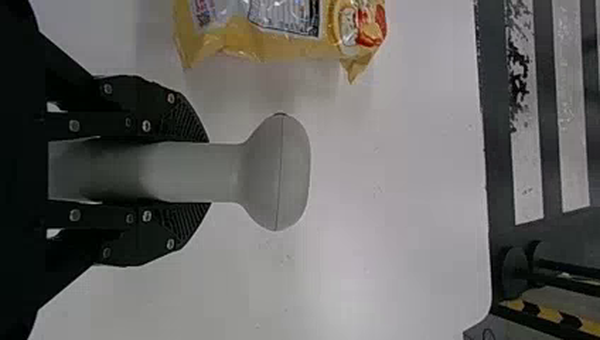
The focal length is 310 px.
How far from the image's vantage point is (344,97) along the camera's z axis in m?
0.37

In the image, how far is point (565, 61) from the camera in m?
2.52

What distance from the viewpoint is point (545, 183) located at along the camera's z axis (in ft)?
7.47

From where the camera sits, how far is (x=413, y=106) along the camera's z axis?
43.4 centimetres

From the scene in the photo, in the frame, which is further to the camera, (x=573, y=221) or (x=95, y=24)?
(x=573, y=221)

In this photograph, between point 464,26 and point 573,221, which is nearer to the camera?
point 464,26

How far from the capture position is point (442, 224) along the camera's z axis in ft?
1.50

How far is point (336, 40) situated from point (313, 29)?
2.3 centimetres

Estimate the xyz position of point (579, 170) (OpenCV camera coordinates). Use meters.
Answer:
(2.343, 0.017, 2.599)

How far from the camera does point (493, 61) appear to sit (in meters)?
1.95

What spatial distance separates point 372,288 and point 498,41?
7.316 feet

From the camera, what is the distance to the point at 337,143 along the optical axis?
364mm

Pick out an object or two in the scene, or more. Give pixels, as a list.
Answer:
- scanner (197, 172)

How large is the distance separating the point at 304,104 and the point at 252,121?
0.07 m

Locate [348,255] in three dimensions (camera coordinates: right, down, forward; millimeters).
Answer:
(53, 104, 367)

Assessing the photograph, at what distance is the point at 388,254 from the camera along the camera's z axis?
1.310 feet

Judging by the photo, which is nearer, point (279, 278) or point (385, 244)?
point (279, 278)

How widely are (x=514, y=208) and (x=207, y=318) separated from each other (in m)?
2.30
